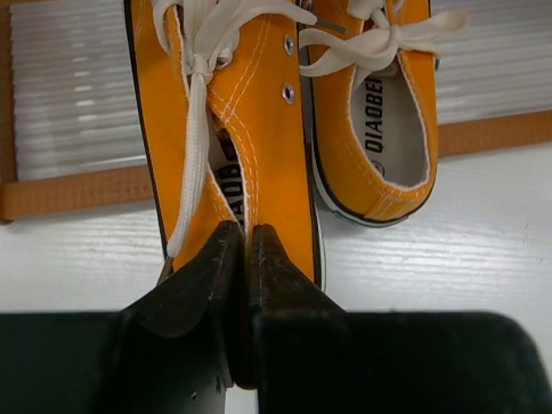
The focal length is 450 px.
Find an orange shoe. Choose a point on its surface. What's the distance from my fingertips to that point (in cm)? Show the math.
Where the fingertips would meet: pixel (247, 232), depth ≈ 14.9 cm
Orange shoe: pixel (214, 63), depth ≈ 14.0 cm
Ahead = object depth - fingertip depth = 14.0 - 14.9 = -0.9 cm
Right of the fingertips ≈ -1.0 cm
Down from the fingertips ≈ -5.4 cm
Distance = sqrt(ahead^2 + right^2 + down^2) = sqrt((-0.9)^2 + (-1.0)^2 + (-5.4)^2) = 5.6 cm
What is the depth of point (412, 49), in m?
0.220
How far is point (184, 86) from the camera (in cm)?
14.6
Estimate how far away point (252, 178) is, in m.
0.142
